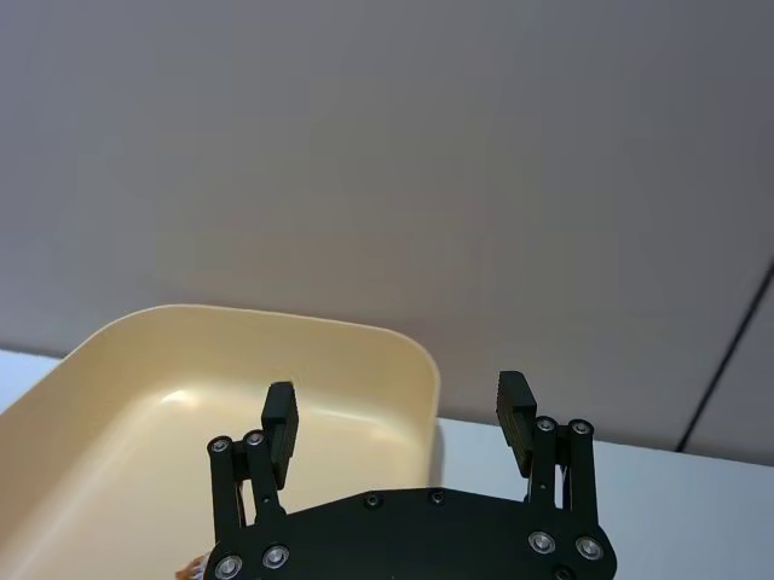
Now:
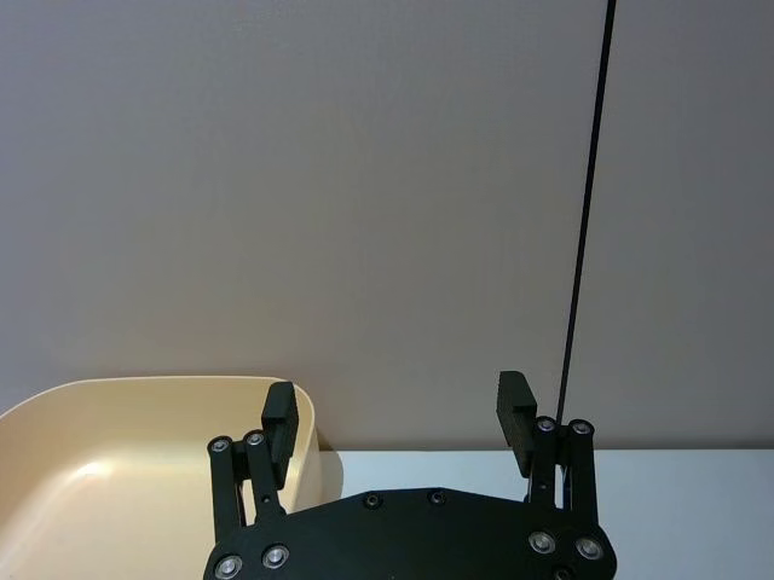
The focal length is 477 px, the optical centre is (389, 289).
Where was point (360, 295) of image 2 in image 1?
[512, 251]
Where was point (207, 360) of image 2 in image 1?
[317, 300]
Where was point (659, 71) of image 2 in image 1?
out of view
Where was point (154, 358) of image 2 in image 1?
[259, 289]
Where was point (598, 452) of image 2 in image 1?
[737, 467]
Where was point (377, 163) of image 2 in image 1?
[579, 93]
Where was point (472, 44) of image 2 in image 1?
out of view
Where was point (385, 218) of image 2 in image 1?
[568, 162]
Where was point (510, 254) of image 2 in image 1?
[709, 226]
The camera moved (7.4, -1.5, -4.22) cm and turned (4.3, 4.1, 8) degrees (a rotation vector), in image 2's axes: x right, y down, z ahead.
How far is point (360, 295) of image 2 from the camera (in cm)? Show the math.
In image 1: (512, 251)
Lens distortion: small
Without the rotation = (512, 251) rotated by (-4.3, -4.1, -8) degrees = (472, 273)
Disparity in x = 472 - 360 = 112 px
Pixels from centre = 472 - 389 = 83 px
Depth = (focal length · move right - pixels from centre · move ahead) / disparity = (477 · 7.4 - 83 · (-4.22)) / 112 = (3529.8 - (-350.26)) / 112 = 3880.06 / 112 = 34.6 cm
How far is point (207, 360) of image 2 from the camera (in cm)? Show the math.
In image 1: (317, 300)
Lens distortion: small
Without the rotation = (317, 300) rotated by (-4.3, -4.1, -8) degrees = (286, 349)
Disparity in x = 286 - 207 = 79 px
Pixels from centre = 286 - 389 = -103 px
Depth = (focal length · move right - pixels from centre · move ahead) / disparity = (477 · 7.4 - (-103) · (-4.22)) / 79 = (3529.8 - 434.66) / 79 = 3095.14 / 79 = 39.2 cm
